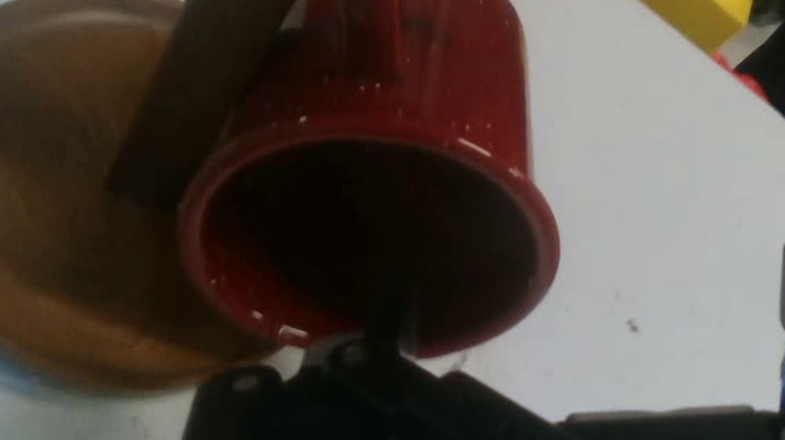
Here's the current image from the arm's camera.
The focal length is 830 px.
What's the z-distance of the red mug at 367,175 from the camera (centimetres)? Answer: Somewhere near 27.9 cm.
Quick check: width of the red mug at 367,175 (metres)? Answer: Looks like 0.086 m.
